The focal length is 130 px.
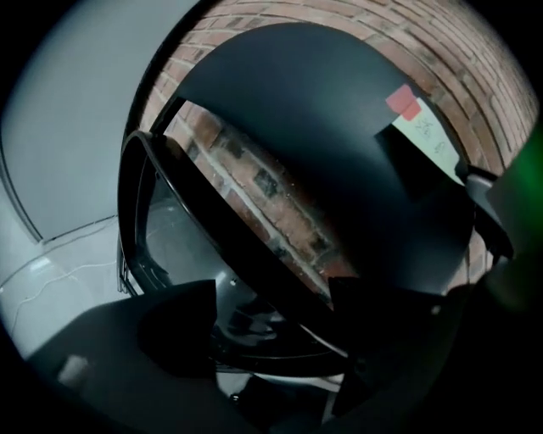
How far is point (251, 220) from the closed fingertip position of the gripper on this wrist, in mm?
111

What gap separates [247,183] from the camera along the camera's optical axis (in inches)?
7.32

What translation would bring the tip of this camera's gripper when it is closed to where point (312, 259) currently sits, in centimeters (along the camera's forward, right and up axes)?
(7.0, 4.9, -1.0)

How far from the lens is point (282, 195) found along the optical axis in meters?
0.172

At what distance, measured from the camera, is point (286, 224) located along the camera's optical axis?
180mm

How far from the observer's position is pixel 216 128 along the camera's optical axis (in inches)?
7.09

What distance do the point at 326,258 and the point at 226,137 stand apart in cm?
24.2

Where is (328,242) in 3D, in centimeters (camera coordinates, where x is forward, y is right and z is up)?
(16.5, 7.5, -3.4)

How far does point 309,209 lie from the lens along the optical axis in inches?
6.45

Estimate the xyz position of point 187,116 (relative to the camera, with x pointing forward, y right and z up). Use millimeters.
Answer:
(197, -183, 212)

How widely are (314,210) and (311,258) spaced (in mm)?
73

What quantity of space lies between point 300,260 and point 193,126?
1.043ft

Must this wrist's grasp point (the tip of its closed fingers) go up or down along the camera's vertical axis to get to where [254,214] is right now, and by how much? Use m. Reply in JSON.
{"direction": "up", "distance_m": 0.057}

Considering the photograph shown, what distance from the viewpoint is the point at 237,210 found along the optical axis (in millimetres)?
204

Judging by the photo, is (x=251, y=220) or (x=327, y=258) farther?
(x=251, y=220)

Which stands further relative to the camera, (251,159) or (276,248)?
(276,248)

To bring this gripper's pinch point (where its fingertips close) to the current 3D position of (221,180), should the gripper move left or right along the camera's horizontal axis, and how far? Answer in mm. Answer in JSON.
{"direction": "left", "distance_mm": 95}

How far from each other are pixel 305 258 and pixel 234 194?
14.9 cm

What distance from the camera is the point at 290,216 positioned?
17.5 cm

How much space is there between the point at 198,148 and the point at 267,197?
0.552 ft

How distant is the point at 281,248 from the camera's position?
0.194m

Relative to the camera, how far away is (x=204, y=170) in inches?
8.29

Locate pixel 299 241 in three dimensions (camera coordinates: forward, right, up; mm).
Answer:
(180, 37, -34)

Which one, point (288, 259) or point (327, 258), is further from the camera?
point (288, 259)

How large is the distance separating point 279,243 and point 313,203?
0.258ft
